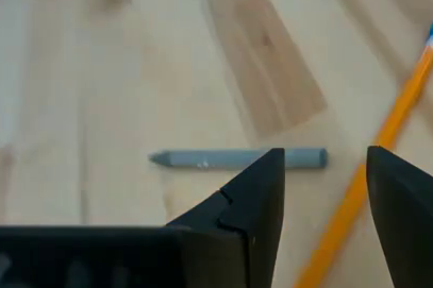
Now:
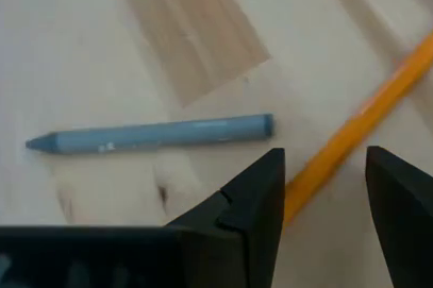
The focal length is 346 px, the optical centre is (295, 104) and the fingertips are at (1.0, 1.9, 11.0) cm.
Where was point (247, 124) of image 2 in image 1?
[306, 155]
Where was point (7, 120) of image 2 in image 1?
[138, 140]
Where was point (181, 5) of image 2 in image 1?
[267, 69]
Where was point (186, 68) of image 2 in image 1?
[266, 113]
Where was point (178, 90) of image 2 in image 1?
[258, 129]
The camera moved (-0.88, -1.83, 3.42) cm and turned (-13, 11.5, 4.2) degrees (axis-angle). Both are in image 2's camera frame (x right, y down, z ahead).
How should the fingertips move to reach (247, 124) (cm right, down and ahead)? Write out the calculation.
Match in image 1: (306, 155)
Lens distortion: small
With the camera's turn undone = (306, 155) rotated by (13, -11.5, -4.2) degrees = (237, 78)
Disparity in y = 78 - 124 = -46 px
Pixels from centre = 78 - 104 = -26 px
Depth = (focal length × move down - pixels from centre × move ahead) / disparity = (346 × (-1.83) - (-26) × 3.42) / (-46) = (-633.18 - (-88.92)) / (-46) = -544.26 / (-46) = 11.8 cm
Right of the camera = (x - centre x) × depth / focal length = (247 - 295) × 11.8 / 346 = -1.6 cm
Down from the camera = (y - centre y) × depth / focal length = (124 - 104) × 11.8 / 346 = 0.7 cm
Offset = (right, down, depth) - fingertips = (-1.6, 0.7, 11.8) - (1.0, 1.9, 11.0) = (-2.6, -1.2, 0.8) cm
Is that point where the fingertips would close? maybe
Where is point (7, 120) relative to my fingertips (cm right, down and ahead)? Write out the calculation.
Match in image 1: (138, 140)
Lens distortion: small
With the camera's turn undone = (138, 140) rotated by (13, -11.5, -4.2) degrees = (45, 76)
Disparity in y = 76 - 120 = -44 px
Pixels from centre = 76 - 104 = -28 px
Depth = (focal length × move down - pixels from centre × move ahead) / disparity = (346 × (-1.83) - (-28) × 3.42) / (-44) = (-633.18 - (-95.76)) / (-44) = -537.42 / (-44) = 12.2 cm
Right of the camera = (x - centre x) × depth / focal length = (7 - 295) × 12.2 / 346 = -10.2 cm
Down from the camera = (y - centre y) × depth / focal length = (120 - 104) × 12.2 / 346 = 0.6 cm
Offset = (right, down, depth) - fingertips = (-10.2, 0.6, 12.2) - (1.0, 1.9, 11.0) = (-11.2, -1.3, 1.2) cm
Is that point where the fingertips would close? no
